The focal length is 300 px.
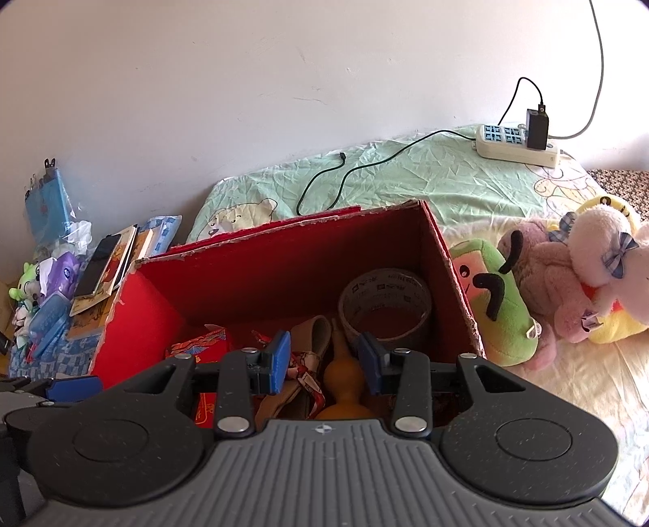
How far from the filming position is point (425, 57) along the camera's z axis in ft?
1.499

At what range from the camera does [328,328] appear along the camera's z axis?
277 millimetres

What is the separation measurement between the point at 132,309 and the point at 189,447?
0.254 m

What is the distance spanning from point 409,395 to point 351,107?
57.0 cm

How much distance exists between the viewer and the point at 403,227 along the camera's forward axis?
24.3 cm

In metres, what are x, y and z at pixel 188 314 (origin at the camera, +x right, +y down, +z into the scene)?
(-0.157, 0.051, 0.311)

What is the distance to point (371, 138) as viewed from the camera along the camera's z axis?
572mm

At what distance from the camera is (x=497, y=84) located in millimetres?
488

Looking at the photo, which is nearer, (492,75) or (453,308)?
(453,308)

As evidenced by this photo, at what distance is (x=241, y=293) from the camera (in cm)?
29.1

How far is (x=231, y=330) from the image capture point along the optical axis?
1.032 feet

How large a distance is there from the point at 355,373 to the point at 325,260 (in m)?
0.101

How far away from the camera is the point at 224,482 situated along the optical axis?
4.0 centimetres

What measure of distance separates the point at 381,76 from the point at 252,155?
295 millimetres

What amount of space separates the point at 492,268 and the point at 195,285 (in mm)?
278

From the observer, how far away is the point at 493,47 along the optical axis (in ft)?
1.410

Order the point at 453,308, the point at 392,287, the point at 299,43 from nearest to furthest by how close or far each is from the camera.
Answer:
the point at 453,308 → the point at 392,287 → the point at 299,43

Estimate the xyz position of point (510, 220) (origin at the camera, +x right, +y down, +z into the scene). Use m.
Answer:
(0.243, -0.066, 0.348)

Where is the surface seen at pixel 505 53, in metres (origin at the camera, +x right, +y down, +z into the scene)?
(0.377, -0.460, 0.436)

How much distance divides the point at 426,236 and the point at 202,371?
0.197m

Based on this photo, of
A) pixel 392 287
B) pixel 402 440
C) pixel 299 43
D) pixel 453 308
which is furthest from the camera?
pixel 299 43

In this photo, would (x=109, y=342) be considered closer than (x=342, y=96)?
Yes

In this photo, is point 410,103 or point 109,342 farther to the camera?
point 410,103
